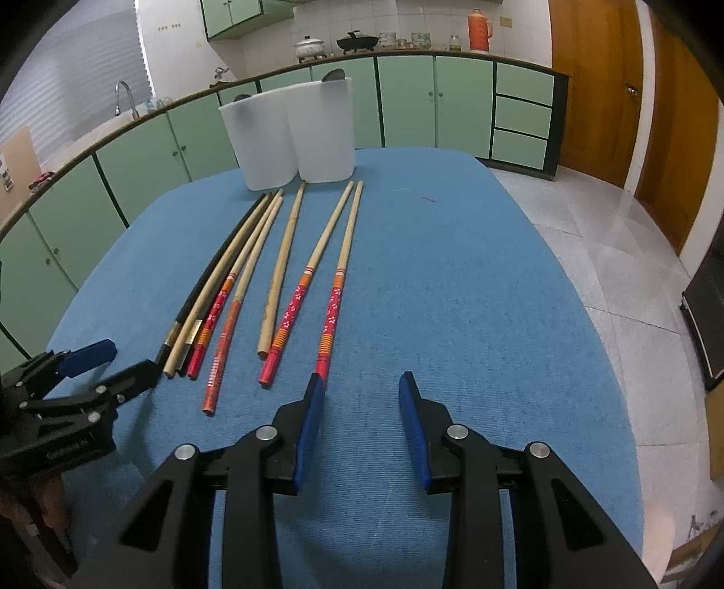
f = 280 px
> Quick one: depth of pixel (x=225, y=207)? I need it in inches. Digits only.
11.7
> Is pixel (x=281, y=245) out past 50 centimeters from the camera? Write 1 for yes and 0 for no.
0
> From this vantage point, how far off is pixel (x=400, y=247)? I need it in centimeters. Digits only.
20.2
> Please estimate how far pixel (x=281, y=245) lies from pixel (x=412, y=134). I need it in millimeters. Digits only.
1783
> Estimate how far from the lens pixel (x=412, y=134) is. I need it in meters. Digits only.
1.563
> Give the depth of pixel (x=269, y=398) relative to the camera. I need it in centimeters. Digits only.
13.2
